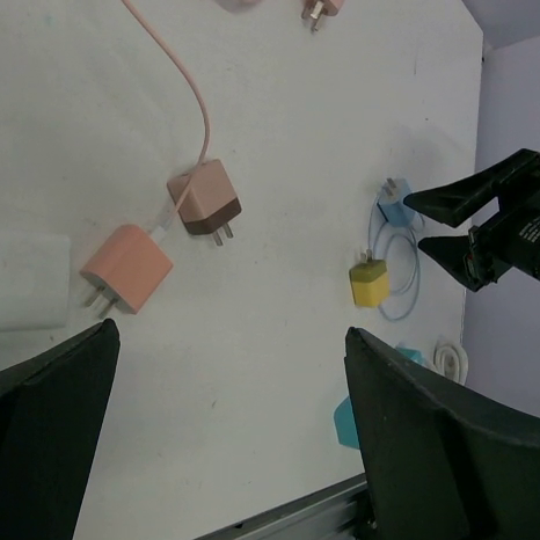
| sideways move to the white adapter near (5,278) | Left by 11.9 cm |
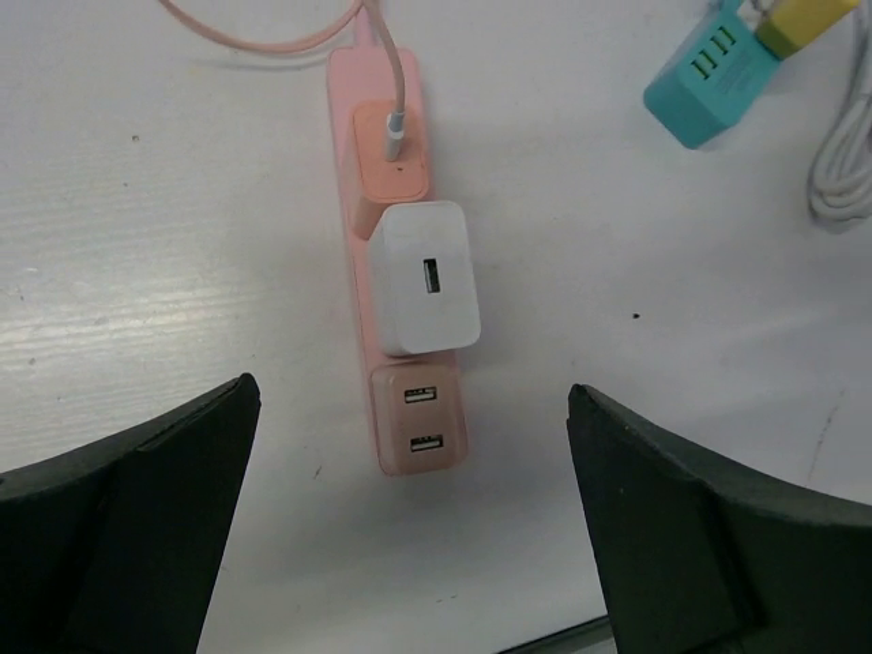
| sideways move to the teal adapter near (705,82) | Right by 15.5 cm |
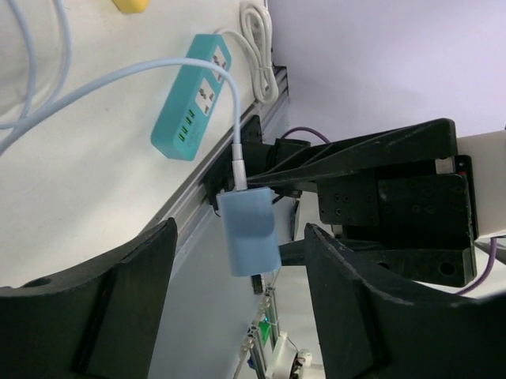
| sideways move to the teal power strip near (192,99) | Left by 6.4 cm |
